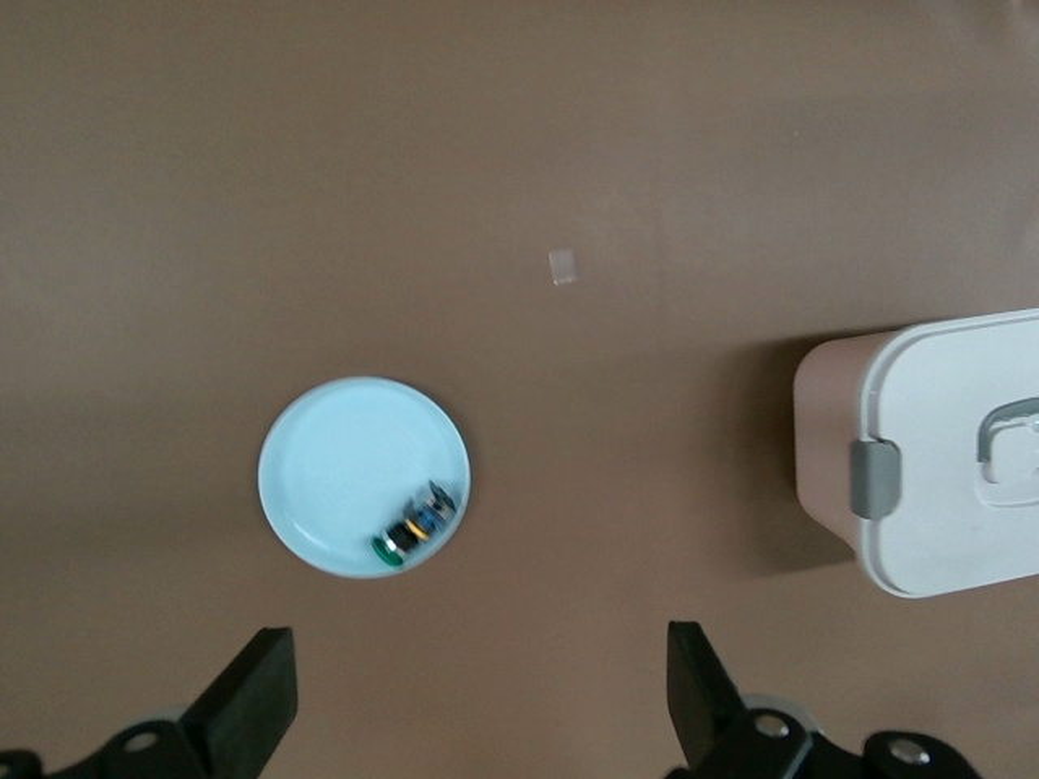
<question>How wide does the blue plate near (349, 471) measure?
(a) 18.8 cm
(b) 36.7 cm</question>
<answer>a</answer>
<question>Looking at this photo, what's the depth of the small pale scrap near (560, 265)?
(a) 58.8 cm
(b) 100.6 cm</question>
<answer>a</answer>
